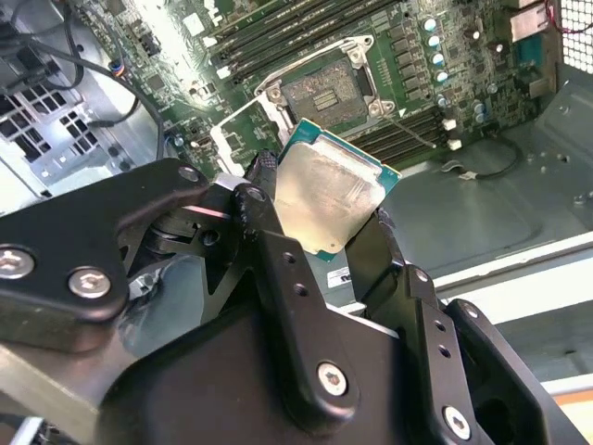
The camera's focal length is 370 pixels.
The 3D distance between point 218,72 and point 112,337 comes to twenty-six centimetres.
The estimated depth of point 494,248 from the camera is twenty-three centimetres.
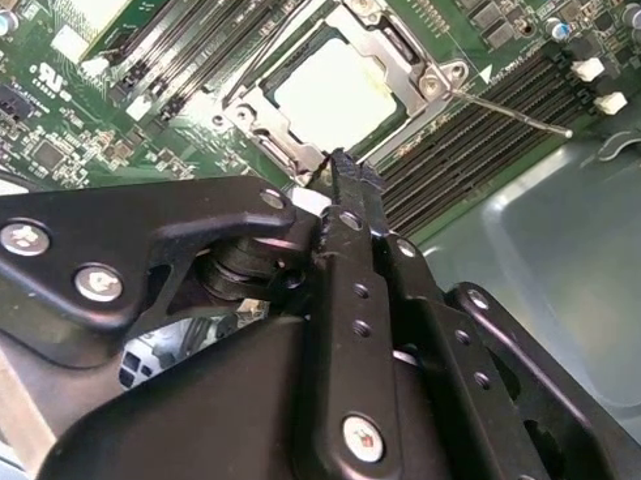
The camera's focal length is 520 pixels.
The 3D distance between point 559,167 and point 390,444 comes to twenty-one centimetres.
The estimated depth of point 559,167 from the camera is twenty-four centimetres.
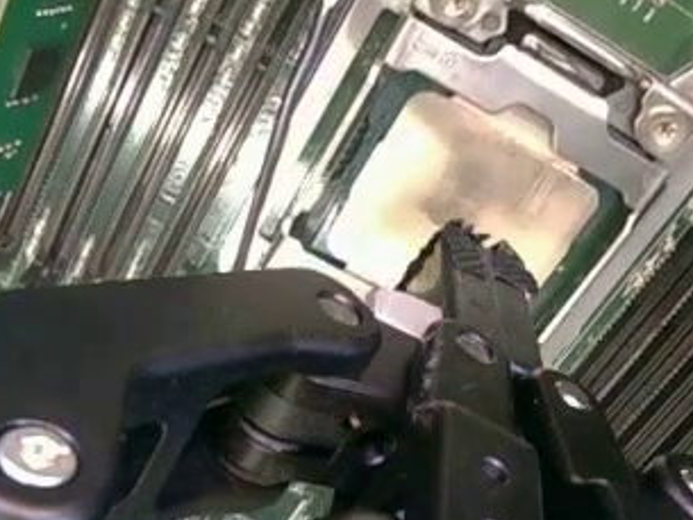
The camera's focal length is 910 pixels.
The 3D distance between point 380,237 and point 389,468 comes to nine centimetres.
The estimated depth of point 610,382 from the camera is twenty centimetres.
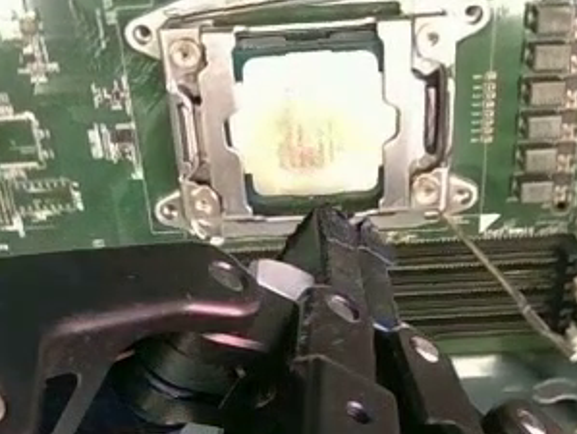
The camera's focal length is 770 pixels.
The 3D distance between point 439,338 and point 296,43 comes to eleven centimetres.
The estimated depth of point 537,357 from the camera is twenty-seven centimetres.
